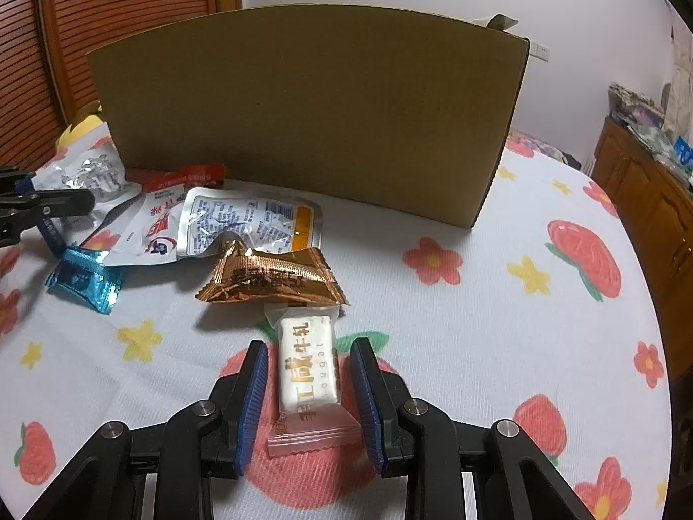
Suppose a bug flipped the camera feed horizontally. Would the small blue candy located at <84, 280> then show up to the left or right of the white nougat bar? -> right
From which side of the photo should a sideways-moving cover start so that the small blue candy located at <84, 280> stays visible longer than the gold wrapper, right or left? -> right
If the lens is focused on the white nougat bar, should I tell the photographer to turn the focus farther or nearer to sharpen the silver packet located at <241, 224>? -> farther
